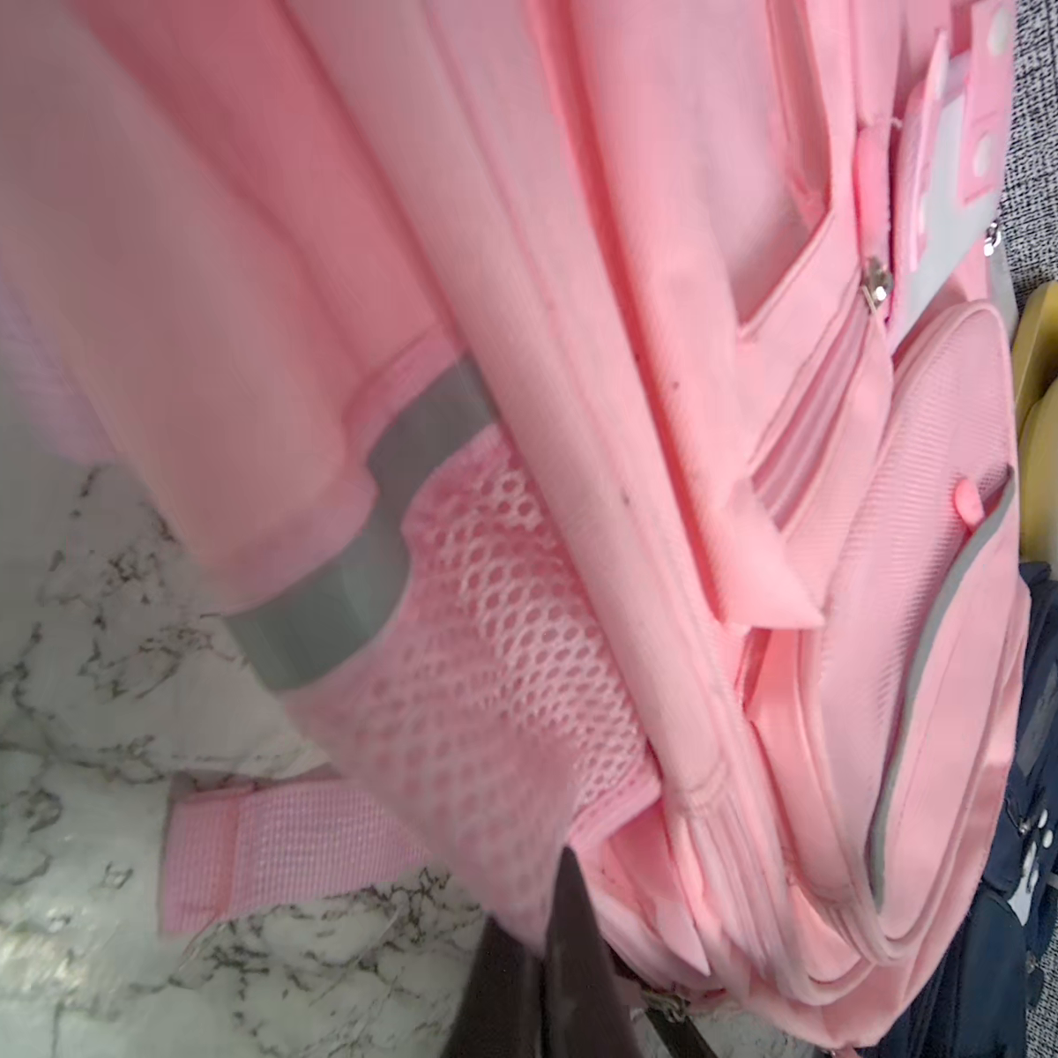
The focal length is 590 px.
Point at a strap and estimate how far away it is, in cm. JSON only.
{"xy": [290, 843], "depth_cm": 13.3}
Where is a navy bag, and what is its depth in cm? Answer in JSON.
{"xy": [965, 1016], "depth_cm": 35.6}
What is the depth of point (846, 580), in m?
0.171
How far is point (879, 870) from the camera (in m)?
0.200
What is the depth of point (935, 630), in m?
0.220
